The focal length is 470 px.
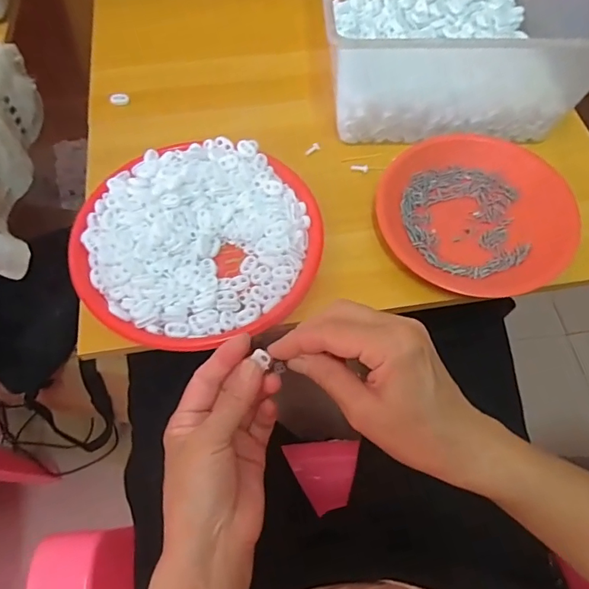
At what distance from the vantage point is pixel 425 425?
0.258 m

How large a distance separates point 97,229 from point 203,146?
0.460 feet

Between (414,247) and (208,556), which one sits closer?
(208,556)

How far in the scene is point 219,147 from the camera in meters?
0.500

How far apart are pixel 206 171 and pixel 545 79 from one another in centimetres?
36.7

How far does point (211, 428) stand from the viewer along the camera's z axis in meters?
0.291

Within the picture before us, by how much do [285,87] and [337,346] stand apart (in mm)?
425

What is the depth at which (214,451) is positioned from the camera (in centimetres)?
28.1

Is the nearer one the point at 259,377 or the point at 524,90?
the point at 259,377

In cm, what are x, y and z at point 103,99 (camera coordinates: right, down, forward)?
(-23.2, -23.7, 56.8)

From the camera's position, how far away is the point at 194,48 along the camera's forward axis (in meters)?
0.603

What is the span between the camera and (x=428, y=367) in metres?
0.264

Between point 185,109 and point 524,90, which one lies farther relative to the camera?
point 185,109

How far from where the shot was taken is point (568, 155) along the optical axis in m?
0.546

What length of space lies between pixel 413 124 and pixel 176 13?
0.346 metres

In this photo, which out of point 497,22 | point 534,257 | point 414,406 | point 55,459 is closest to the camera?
point 414,406

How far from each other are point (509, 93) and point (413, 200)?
0.161m

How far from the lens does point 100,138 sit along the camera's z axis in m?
0.548

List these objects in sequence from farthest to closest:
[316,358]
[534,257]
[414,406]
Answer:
[534,257]
[316,358]
[414,406]

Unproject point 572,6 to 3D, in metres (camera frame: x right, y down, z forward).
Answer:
(0.292, -0.303, 0.493)

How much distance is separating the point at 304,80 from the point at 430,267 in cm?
29.4

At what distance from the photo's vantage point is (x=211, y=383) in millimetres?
318

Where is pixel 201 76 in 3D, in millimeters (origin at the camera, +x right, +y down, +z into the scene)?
(-118, -278, 597)
